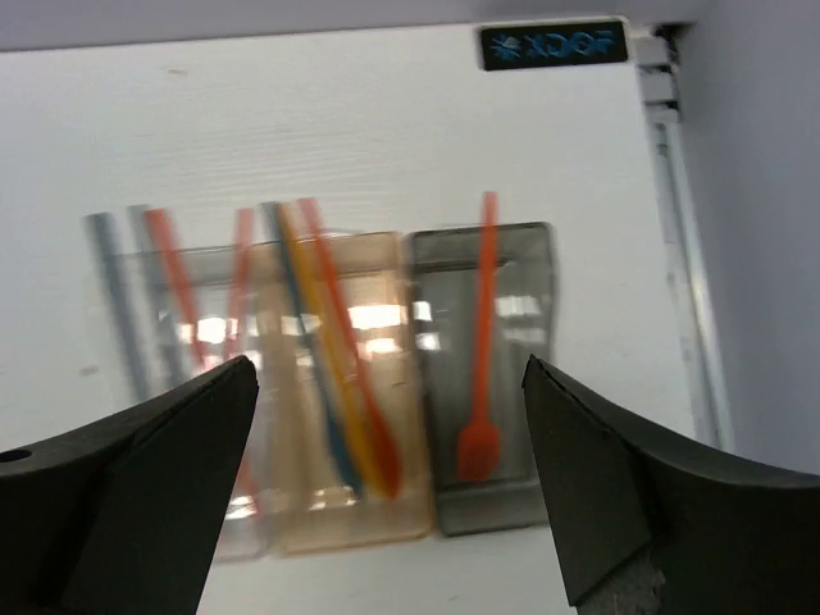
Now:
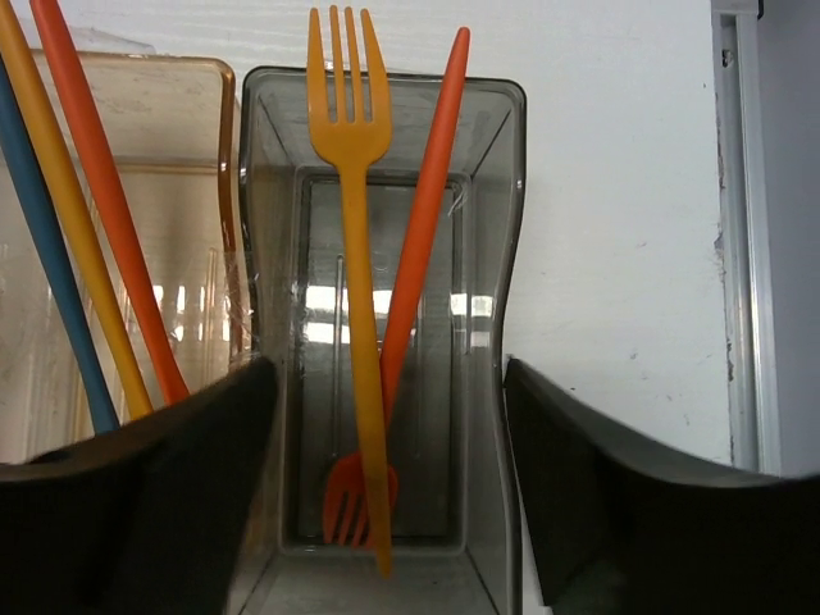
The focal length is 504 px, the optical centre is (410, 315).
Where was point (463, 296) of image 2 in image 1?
[518, 325]
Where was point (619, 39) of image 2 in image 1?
[592, 158]
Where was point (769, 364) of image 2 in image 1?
[713, 347]
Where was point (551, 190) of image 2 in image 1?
[563, 257]
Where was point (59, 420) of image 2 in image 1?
[292, 431]
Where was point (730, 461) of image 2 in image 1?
[692, 410]
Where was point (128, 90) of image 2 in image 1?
[338, 244]
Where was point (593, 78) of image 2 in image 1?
[580, 185]
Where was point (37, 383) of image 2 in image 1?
[276, 410]
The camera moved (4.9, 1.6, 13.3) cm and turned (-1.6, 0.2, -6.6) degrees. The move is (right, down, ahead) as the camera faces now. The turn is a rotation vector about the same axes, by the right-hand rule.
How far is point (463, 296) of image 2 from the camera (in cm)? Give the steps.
Match in image 1: (518, 325)
Lens distortion: small
With the camera's turn undone = (518, 325) rotated by (1.6, -0.2, 6.6) degrees = (515, 323)
Shift in x = 515 − 463 = 52 px
Pixels from centre = 515 − 410 = 105 px
Depth = (focal length × move right − pixels from centre × move ahead) ÷ shift = (504 × 4.9 − 105 × 13.3) ÷ 52 = (2469.6 − 1396.5) ÷ 52 = 1073.1 ÷ 52 = 20.6 cm
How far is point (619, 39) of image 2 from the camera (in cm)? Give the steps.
Match in image 1: (592, 158)
Lens distortion: small
With the camera's turn undone = (592, 158) rotated by (1.6, -0.2, 6.6) degrees = (609, 165)
Shift in y = 165 − 39 = 126 px
Pixels from centre = 165 − 315 = -150 px
Depth = (focal length × move down − pixels from centre × move ahead) ÷ shift = (504 × 1.6 − (-150) × 13.3) ÷ 126 = (806.4 − (-1995)) ÷ 126 = 2801.4 ÷ 126 = 22.2 cm
